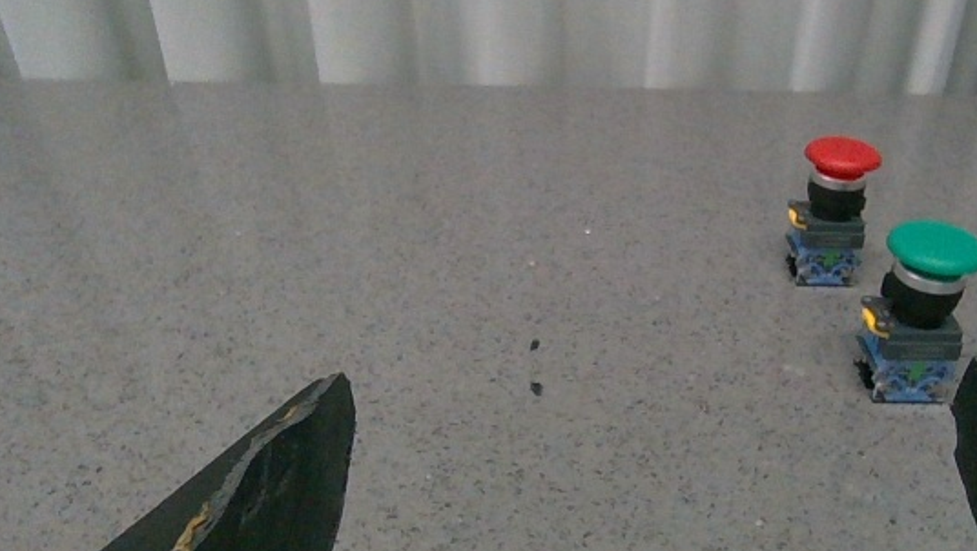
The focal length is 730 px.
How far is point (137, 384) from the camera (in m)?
0.327
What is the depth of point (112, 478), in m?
0.279
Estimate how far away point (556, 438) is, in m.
0.299
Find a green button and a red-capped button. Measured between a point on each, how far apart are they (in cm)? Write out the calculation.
Green button: at (943, 250), depth ≈ 28.9 cm
Red-capped button: at (837, 155), depth ≈ 36.7 cm
Offset across the image ≈ 4.9 cm
Depth offset = 36.7 − 28.9 = 7.8 cm
Straight-line distance = √(offset across the image² + depth offset²) = √(4.9² + 7.8²) = 9.2 cm
